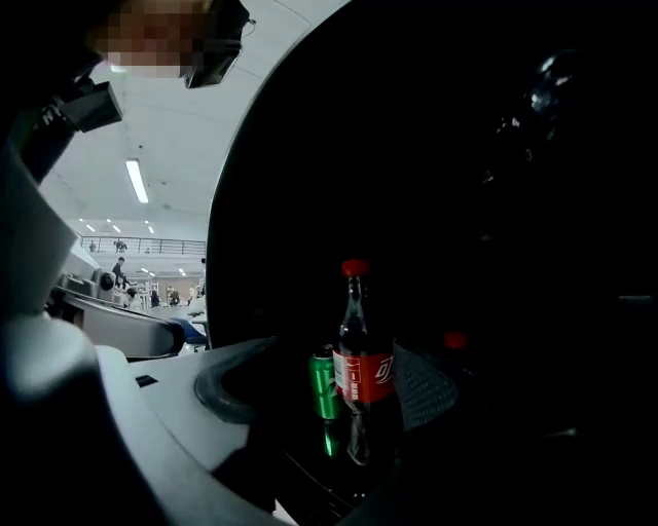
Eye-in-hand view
Operator: Quick one: the point at (x=208, y=302) nearer the lens than the point at (x=217, y=144)? Return a boolean.
Robot: true
Operator: Depth check: which is nearer the camera, the point at (x=209, y=138) or the point at (x=196, y=212)? Tell me briefly.
Robot: Should be the point at (x=209, y=138).
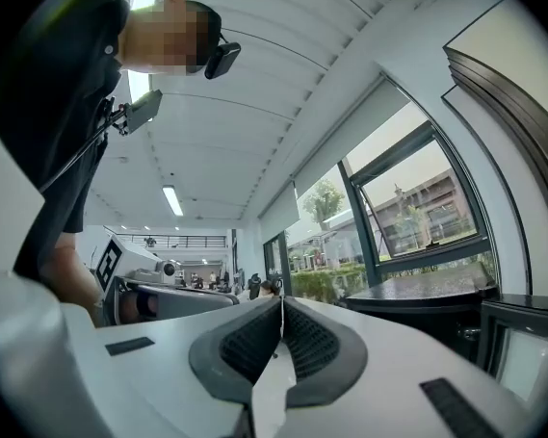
Operator: Quick one: the point at (x=197, y=133) nearer the lens than the point at (x=155, y=194)? Return a boolean.
Robot: true
Operator: Depth check: which is nearer the camera, the point at (x=286, y=219) or the point at (x=278, y=287)? Tell me briefly.
Robot: Should be the point at (x=278, y=287).
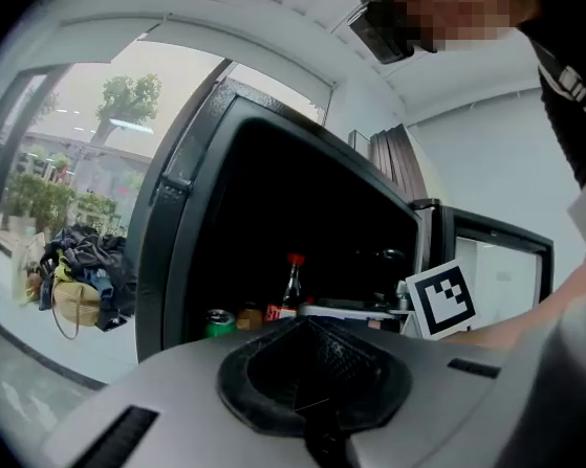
Operator: Quick one: the point at (x=163, y=236) nearer the lens than the point at (x=319, y=114)? Return a boolean.
Robot: true
Operator: Depth check: which is nearer the camera, the point at (x=436, y=151) or the point at (x=355, y=110)? Tell me briefly.
Robot: Should be the point at (x=355, y=110).
